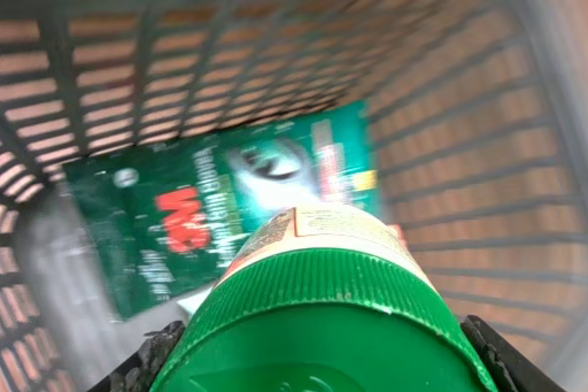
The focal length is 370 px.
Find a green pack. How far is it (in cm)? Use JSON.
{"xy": [176, 197], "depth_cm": 33.2}
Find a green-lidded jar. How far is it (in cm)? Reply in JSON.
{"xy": [324, 335], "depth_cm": 6.2}
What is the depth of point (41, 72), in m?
0.170
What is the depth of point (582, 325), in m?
0.268
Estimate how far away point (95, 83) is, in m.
0.197
